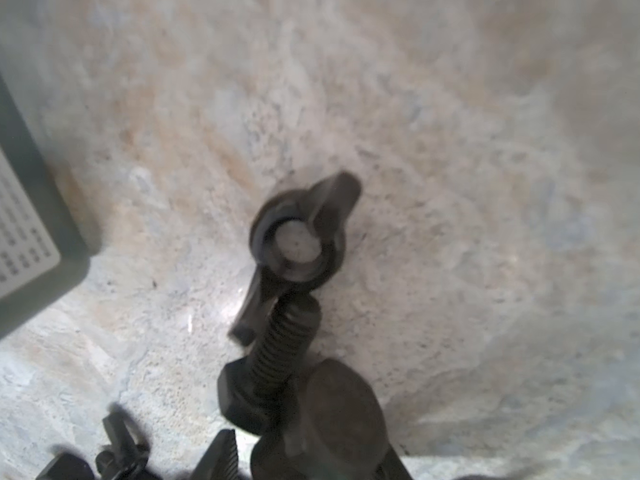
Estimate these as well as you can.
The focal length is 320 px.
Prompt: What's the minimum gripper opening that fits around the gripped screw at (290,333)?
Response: 1.0 centimeters.

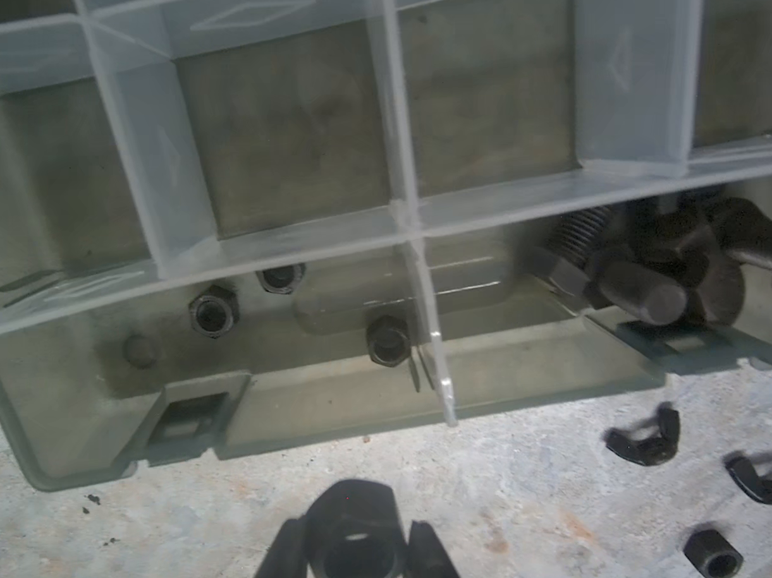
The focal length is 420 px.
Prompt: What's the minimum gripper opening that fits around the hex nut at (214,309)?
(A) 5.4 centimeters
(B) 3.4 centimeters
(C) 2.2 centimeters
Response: C

